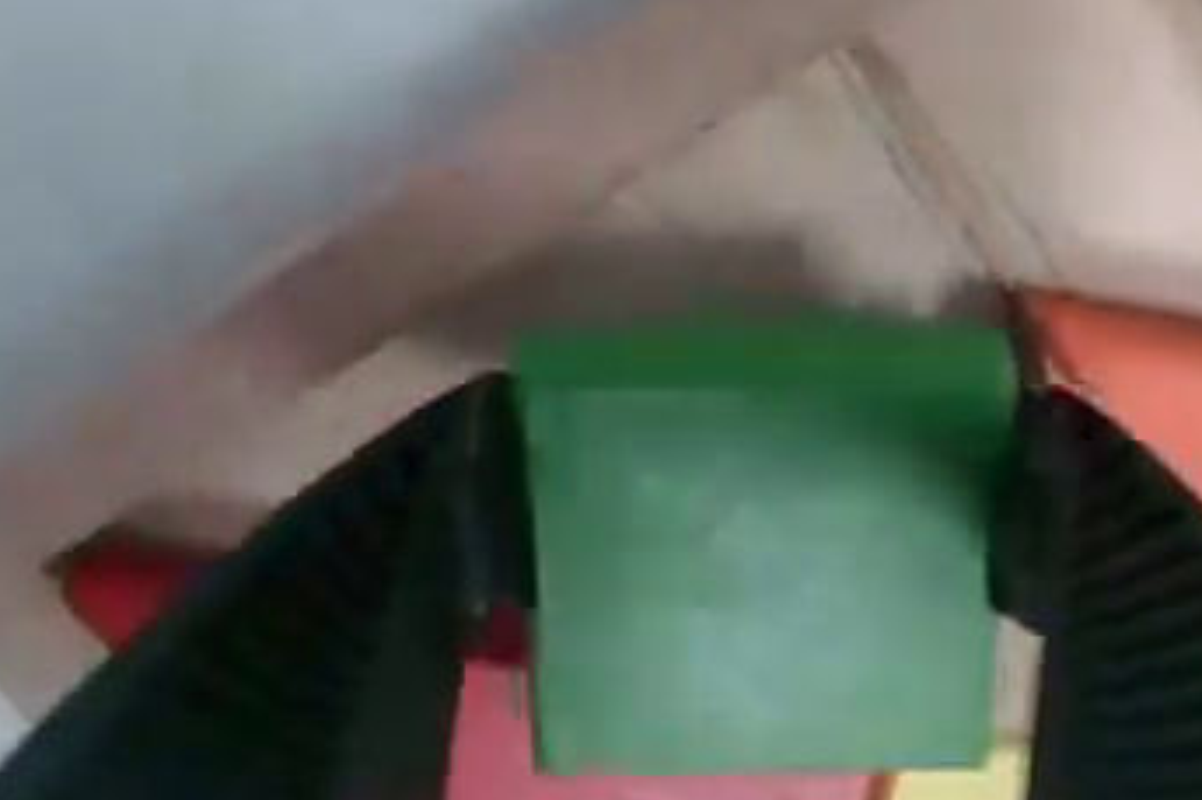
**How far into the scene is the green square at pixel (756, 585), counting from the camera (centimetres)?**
The camera is 11.8 cm from the green square at pixel (756, 585).

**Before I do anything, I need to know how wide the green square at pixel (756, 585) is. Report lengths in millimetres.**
Around 34 mm across.

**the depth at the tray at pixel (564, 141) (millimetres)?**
Roughly 117 mm.

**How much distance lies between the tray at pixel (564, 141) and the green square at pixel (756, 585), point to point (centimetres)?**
Straight line: 3.6 cm.

